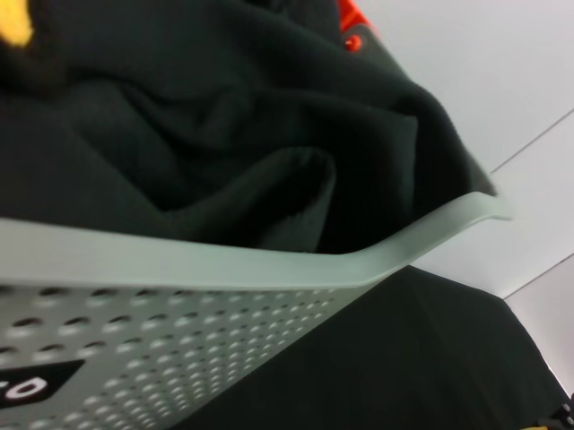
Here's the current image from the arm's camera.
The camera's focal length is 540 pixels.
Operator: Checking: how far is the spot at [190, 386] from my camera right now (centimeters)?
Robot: 19.9 centimeters
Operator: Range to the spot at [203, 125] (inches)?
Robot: 6.6 inches
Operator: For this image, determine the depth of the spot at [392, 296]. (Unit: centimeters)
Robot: 61.5 centimeters
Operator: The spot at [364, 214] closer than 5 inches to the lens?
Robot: no
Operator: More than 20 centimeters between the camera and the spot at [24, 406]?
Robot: no
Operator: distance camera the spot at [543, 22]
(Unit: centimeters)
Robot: 45.1 centimeters
